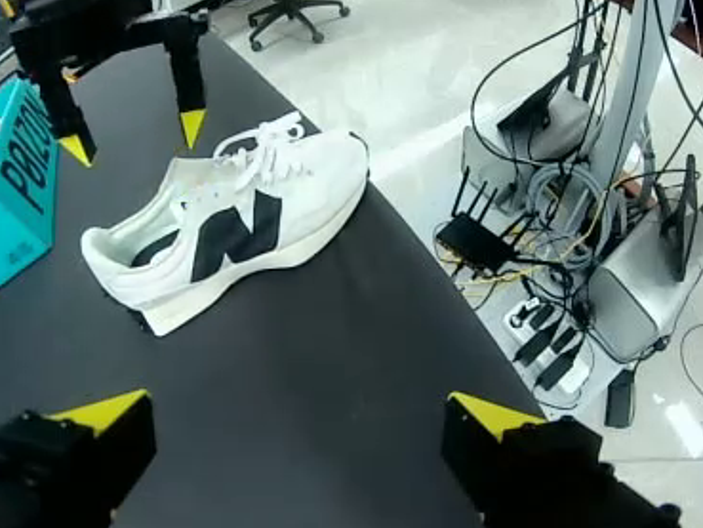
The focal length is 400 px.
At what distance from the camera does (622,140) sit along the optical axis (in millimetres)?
724

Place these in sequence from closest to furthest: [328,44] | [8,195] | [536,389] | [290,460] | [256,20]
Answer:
[290,460]
[8,195]
[536,389]
[328,44]
[256,20]

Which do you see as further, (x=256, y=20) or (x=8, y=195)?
(x=256, y=20)

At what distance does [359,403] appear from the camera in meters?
0.311

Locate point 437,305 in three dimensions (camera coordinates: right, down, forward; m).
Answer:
(0.076, 0.036, 0.347)

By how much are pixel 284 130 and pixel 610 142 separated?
0.792m

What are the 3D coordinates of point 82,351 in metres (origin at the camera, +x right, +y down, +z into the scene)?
(-0.294, 0.100, 0.365)

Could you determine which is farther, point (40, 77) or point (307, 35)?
point (307, 35)

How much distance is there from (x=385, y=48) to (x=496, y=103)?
2.377 ft

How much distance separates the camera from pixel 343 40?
205.8 cm

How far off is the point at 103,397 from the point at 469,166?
1080 millimetres

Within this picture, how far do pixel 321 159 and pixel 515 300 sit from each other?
80.5cm

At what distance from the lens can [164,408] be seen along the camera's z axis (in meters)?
0.325

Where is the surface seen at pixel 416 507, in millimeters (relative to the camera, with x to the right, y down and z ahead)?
(55, 183, 262)

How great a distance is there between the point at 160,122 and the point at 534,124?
0.938m

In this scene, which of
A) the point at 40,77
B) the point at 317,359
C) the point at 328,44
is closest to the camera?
the point at 40,77

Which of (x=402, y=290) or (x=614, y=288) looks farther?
(x=614, y=288)

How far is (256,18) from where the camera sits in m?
2.360

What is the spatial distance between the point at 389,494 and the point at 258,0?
11.076 feet

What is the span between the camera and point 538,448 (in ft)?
0.234

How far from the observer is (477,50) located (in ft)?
6.089

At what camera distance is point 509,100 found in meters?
1.620

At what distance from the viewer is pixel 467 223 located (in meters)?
1.128
